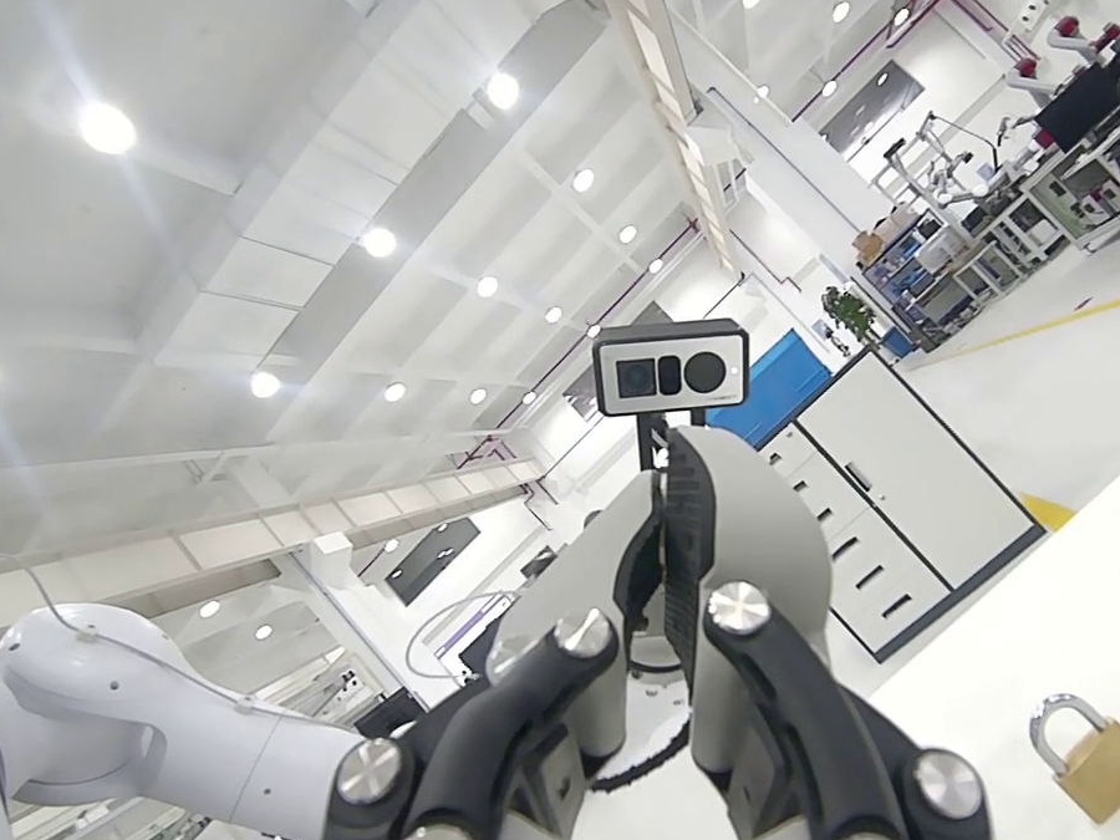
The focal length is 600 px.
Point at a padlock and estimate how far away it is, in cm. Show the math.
Location: (1106, 765)
Endpoints: (1055, 781), (1116, 720)
Size in pixels = sqrt((1116 - 1055)^2 + (781 - 720)^2) = 86 px
Real size: about 4.3 cm
Depth = focal length * real size / size in pixels = 600 * 4.3 / 86 = 30.0 cm
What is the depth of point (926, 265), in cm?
595.7
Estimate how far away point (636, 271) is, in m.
7.20
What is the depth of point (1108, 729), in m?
0.29
